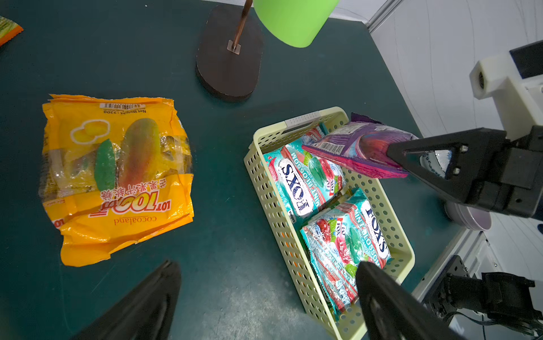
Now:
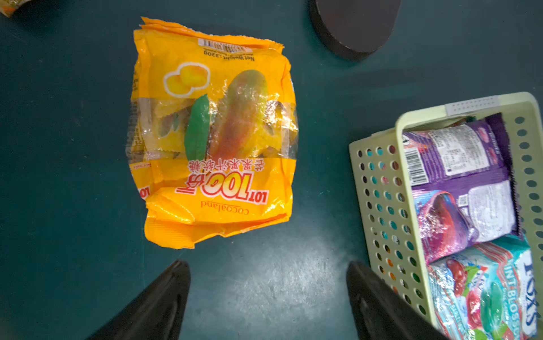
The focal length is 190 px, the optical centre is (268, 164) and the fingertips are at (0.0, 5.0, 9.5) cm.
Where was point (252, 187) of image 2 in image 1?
[159, 201]
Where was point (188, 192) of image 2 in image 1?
[100, 214]
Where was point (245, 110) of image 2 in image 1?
[145, 146]
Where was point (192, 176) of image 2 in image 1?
[105, 203]
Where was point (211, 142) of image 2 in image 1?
[119, 173]
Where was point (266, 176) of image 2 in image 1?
[168, 189]
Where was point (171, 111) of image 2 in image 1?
[80, 155]
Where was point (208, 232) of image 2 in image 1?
[122, 242]
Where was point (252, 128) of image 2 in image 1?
[153, 157]
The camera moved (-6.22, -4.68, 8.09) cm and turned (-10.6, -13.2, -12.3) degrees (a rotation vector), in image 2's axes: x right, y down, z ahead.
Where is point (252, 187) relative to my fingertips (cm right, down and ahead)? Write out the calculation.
Match in image 1: (159, 201)
Lens distortion: small
Without the rotation = (159, 201) rotated by (10.6, 13.2, 12.3) degrees = (210, 147)
Shift in x = 210 - 252 = -42 px
Pixels from centre = 210 - 268 = -58 px
Depth = (focal length * move right - pixels from centre * move ahead) / shift = (190 * (-6.22) - (-58) * 8.09) / (-42) = (-1181.8 - (-469.22)) / (-42) = -712.58 / (-42) = 17.0 cm
Right of the camera = (x - centre x) * depth / focal length = (252 - 268) * 17.0 / 190 = -1.4 cm
Down from the camera = (y - centre y) * depth / focal length = (187 - 164) * 17.0 / 190 = 2.1 cm
Offset = (right, down, depth) - fingertips = (-1.4, 2.1, 17.0) - (0.0, 5.0, 9.5) = (-1.4, -2.9, 7.5) cm
Between the fingers? no
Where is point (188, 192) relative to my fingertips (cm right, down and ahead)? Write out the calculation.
Match in image 1: (100, 214)
Lens distortion: small
Without the rotation = (100, 214) rotated by (10.6, 13.2, 12.3) degrees = (165, 147)
Shift in y = 147 - 192 = -45 px
Pixels from centre = 147 - 164 = -17 px
Depth = (focal length * move down - pixels from centre * move ahead) / shift = (190 * (-4.68) - (-17) * 8.09) / (-45) = (-889.2 - (-137.53)) / (-45) = -751.67 / (-45) = 16.7 cm
Right of the camera: about -7.0 cm
Down from the camera: about 2.3 cm
Offset = (right, down, depth) - fingertips = (-7.0, 2.3, 16.7) - (0.0, 5.0, 9.5) = (-7.0, -2.7, 7.2) cm
Between the fingers? no
